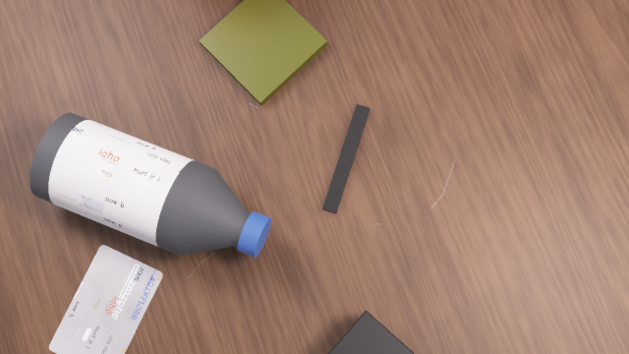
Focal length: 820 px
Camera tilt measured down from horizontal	77 degrees
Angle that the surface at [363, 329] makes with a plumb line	90 degrees
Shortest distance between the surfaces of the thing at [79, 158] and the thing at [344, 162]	4.4 centimetres
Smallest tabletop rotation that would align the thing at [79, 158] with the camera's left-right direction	22 degrees
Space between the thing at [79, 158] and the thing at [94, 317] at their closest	2.3 centimetres
